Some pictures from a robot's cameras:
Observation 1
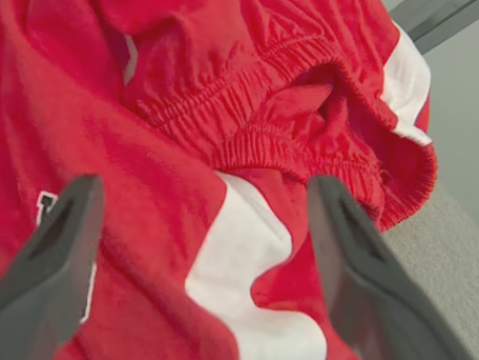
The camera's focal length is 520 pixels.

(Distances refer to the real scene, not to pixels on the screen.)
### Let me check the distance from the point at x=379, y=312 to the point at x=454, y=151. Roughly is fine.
588 mm

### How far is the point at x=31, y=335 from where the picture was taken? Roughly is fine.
69 mm

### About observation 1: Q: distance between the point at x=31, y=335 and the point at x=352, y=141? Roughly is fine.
156 mm

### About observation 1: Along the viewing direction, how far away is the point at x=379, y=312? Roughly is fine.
76 mm

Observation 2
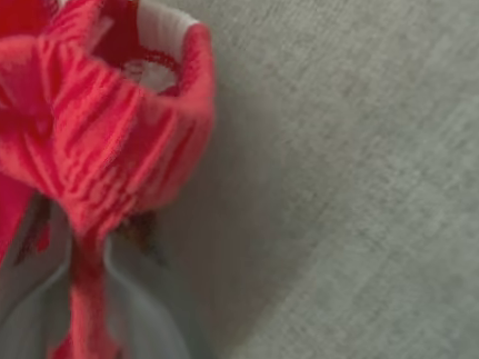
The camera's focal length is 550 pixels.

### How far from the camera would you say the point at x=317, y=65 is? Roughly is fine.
105 mm

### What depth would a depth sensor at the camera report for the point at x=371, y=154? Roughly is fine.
99 mm

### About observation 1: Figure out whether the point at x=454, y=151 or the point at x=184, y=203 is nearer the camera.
the point at x=184, y=203

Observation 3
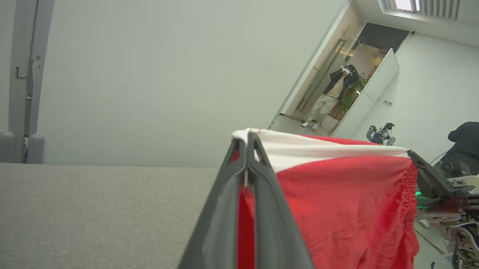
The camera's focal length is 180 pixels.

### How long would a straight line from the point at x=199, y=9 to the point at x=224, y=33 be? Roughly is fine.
114 mm

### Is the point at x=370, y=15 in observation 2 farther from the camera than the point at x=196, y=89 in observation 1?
no

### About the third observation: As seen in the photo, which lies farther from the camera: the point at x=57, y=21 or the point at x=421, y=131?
the point at x=421, y=131

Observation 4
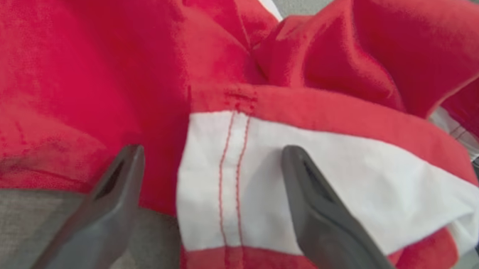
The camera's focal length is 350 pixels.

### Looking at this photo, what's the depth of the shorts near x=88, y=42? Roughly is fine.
104 mm

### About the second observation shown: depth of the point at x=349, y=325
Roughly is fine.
100 mm

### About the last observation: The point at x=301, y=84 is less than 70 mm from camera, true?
no

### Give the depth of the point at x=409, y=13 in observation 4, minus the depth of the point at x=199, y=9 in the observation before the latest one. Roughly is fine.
-438 mm

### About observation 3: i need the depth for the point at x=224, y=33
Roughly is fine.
640 mm

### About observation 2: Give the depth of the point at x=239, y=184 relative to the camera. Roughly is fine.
115 mm

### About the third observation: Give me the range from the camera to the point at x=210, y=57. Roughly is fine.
661 mm

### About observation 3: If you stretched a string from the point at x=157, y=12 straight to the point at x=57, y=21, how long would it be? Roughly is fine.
244 mm

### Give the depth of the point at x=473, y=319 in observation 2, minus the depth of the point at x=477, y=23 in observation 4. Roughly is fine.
-33 mm

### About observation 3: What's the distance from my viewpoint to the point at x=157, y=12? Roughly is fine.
517 mm

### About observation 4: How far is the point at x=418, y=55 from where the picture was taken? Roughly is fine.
127 mm

